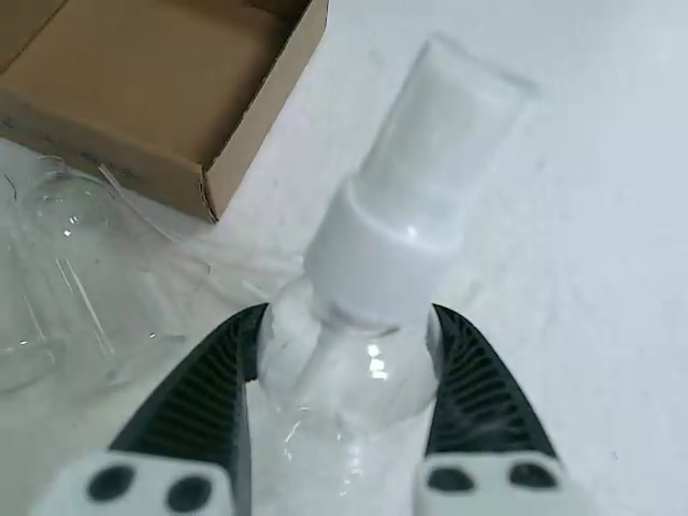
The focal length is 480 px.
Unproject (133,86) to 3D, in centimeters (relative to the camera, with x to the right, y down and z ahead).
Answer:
(-13.1, -10.3, 29.2)

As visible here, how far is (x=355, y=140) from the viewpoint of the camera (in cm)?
29.6

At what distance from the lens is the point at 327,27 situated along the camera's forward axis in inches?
12.95

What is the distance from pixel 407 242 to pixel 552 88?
29.9cm

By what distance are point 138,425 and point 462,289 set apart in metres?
0.20

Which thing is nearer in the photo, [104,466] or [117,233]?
[104,466]

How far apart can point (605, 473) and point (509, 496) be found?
20.6cm

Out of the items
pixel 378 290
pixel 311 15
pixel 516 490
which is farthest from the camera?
pixel 311 15

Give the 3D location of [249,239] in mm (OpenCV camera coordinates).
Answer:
(-55, -10, 261)

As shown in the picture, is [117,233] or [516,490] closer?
[516,490]

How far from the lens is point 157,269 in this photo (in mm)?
248

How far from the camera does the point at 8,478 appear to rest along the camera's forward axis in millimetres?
205

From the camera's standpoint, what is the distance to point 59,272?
241 mm

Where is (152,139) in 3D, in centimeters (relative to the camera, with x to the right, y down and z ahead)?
(-11.5, -6.9, 28.0)

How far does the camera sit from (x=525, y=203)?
29.5cm

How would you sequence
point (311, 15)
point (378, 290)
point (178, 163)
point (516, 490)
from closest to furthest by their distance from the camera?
point (516, 490) → point (378, 290) → point (178, 163) → point (311, 15)

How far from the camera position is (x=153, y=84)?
294mm

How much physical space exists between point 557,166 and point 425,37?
0.426ft

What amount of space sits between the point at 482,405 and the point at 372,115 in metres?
0.24

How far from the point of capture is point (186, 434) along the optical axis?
0.288 ft

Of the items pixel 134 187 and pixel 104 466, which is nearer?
pixel 104 466

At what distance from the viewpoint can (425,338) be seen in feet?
0.39
